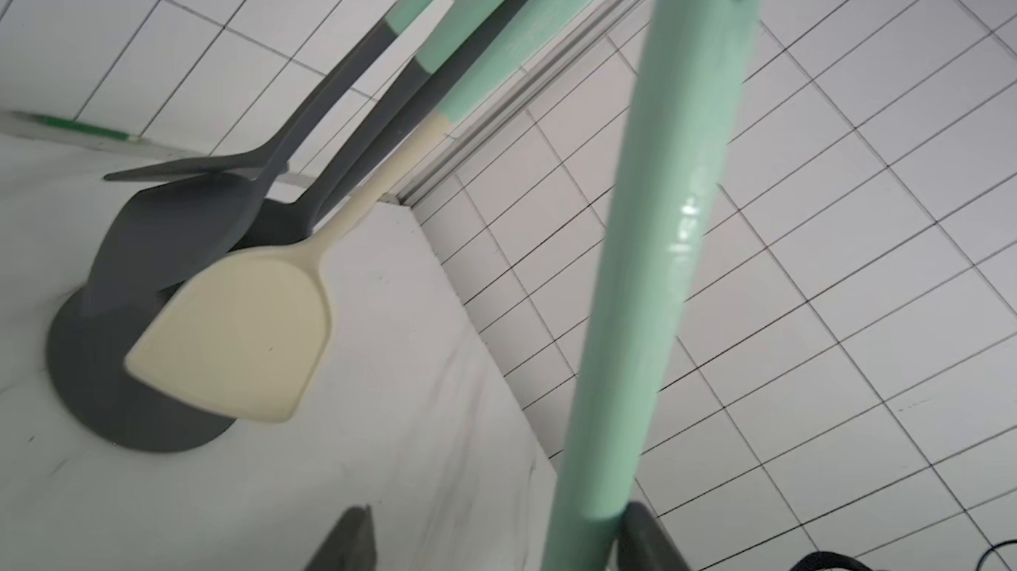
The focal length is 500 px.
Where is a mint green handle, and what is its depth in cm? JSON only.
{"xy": [707, 9], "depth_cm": 6.1}
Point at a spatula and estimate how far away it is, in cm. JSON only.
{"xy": [232, 345], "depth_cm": 28.7}
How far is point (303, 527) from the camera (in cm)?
38.6
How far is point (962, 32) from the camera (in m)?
0.600
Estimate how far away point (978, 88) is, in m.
0.591
